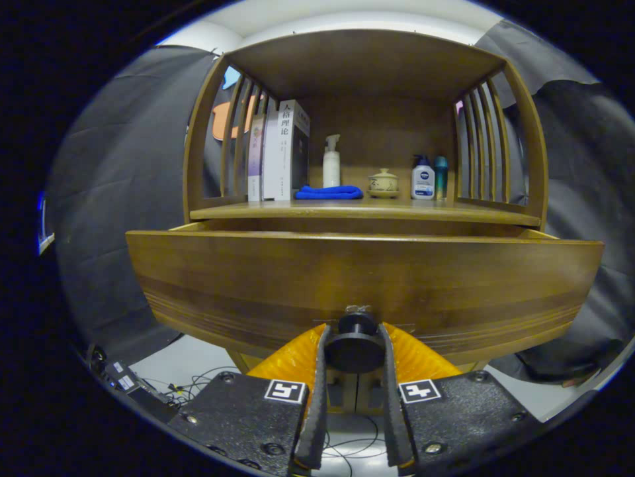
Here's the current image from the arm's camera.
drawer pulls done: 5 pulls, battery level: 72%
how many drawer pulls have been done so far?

5 pulls

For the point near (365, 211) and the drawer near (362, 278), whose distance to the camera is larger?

point near (365, 211)

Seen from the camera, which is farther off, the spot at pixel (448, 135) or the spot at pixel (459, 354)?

spot at pixel (448, 135)

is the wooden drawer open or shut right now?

the drawer is pulled open.

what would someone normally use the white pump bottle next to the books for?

it's normally used to dispense a liquid like lotion or soap by pressing the pump.

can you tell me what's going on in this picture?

a gripper with orange and black fingers is at the round black knob of a wooden drawer, below a shelf holding books, a blue cloth, a small lidded pot and some bottles.

